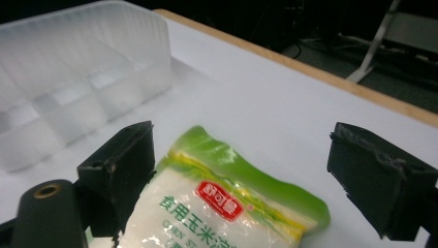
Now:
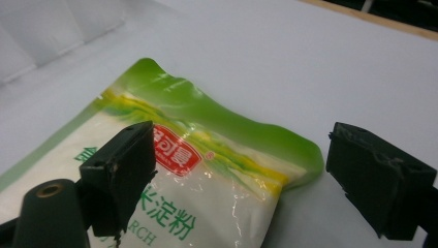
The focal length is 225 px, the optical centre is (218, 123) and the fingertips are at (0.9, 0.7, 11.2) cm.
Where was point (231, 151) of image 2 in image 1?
[265, 205]
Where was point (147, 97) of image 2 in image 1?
[198, 156]
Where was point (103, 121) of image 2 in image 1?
[172, 176]
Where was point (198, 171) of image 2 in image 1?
[243, 219]
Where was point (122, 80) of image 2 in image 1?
[179, 141]
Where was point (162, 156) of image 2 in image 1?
[217, 205]
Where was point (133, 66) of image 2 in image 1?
[188, 131]
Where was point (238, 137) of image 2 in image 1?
[267, 193]
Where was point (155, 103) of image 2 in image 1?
[205, 162]
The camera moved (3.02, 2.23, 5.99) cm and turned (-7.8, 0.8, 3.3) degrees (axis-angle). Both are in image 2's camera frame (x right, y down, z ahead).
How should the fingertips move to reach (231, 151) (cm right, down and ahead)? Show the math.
Same point in image 1: (265, 205)
Lens distortion: small
Without the rotation = (265, 205) rotated by (7.8, -0.8, -3.3) degrees = (264, 169)
Disparity in x = 264 - 231 = 33 px
Pixels from centre = 264 - 218 = 46 px
Depth = (focal length · move right - pixels from centre · move ahead) / disparity = (225 · 3.02 - 46 · 5.99) / 33 = (679.5 - 275.54) / 33 = 403.96 / 33 = 12.2 cm
Right of the camera = (x - centre x) · depth / focal length = (231 - 218) · 12.2 / 225 = 0.7 cm
Down from the camera = (y - centre y) · depth / focal length = (151 - 123) · 12.2 / 225 = 1.5 cm
From the fingertips = (right, down, depth) - fingertips = (0.7, 1.5, 12.2) - (0.9, 0.7, 11.2) = (-0.2, 0.8, 1.0) cm
Would closing now pinch that exact spot? maybe
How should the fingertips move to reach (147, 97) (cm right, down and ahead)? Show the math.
Same point in image 1: (198, 156)
Lens distortion: small
Without the rotation = (198, 156) rotated by (7.8, -0.8, -3.3) degrees = (196, 126)
Disparity in x = 196 - 147 = 49 px
Pixels from centre = 196 - 218 = -22 px
Depth = (focal length · move right - pixels from centre · move ahead) / disparity = (225 · 3.02 - (-22) · 5.99) / 49 = (679.5 - (-131.78)) / 49 = 811.28 / 49 = 16.6 cm
Right of the camera = (x - centre x) · depth / focal length = (147 - 218) · 16.6 / 225 = -5.2 cm
Down from the camera = (y - centre y) · depth / focal length = (97 - 123) · 16.6 / 225 = -1.9 cm
From the fingertips = (right, down, depth) - fingertips = (-5.2, -1.9, 16.6) - (0.9, 0.7, 11.2) = (-6.1, -2.6, 5.4) cm
Would closing now pinch that exact spot? no
